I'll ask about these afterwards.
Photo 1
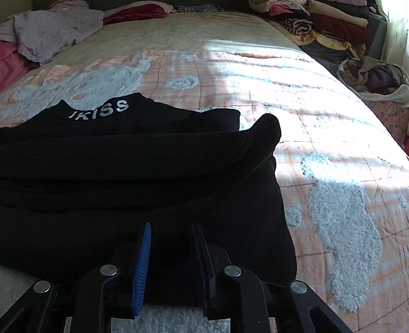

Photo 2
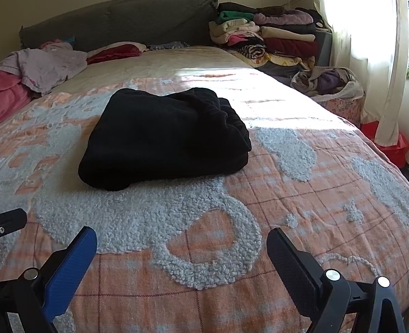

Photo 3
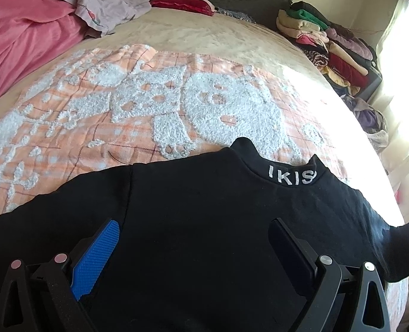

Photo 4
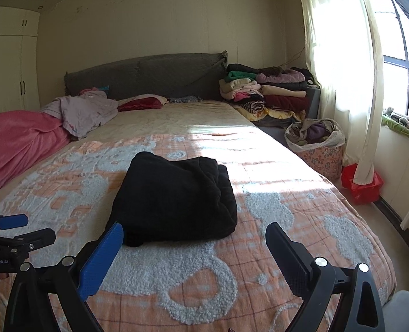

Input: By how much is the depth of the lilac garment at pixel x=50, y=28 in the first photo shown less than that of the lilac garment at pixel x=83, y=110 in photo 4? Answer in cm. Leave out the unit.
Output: 25.9
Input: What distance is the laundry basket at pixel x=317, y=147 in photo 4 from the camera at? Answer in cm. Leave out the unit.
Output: 120.3
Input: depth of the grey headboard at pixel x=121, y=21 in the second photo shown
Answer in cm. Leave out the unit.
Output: 159.7
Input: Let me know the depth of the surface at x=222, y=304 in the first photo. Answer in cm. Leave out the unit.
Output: 6.5
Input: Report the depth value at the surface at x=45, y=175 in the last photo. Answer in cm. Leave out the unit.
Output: 44.0
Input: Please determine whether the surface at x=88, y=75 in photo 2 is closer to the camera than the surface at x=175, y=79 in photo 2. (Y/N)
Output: N
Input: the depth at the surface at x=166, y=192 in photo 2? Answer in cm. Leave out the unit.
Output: 22.5
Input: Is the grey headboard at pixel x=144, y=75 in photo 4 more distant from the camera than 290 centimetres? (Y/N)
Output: N
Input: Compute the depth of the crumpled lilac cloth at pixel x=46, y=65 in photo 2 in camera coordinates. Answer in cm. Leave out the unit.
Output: 81.0
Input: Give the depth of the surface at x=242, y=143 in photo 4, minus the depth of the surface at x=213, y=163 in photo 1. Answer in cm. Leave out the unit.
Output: 48.7
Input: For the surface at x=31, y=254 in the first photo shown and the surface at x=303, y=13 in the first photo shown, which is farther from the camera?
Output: surface at x=303, y=13 in the first photo shown
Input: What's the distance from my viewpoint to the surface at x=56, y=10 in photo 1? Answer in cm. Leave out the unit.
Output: 93.6
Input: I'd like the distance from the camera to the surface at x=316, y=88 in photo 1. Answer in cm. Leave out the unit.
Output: 40.4
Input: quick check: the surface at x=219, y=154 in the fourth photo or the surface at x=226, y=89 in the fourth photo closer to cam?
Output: surface at x=219, y=154 in the fourth photo
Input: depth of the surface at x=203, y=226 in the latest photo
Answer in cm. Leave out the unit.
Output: 24.2
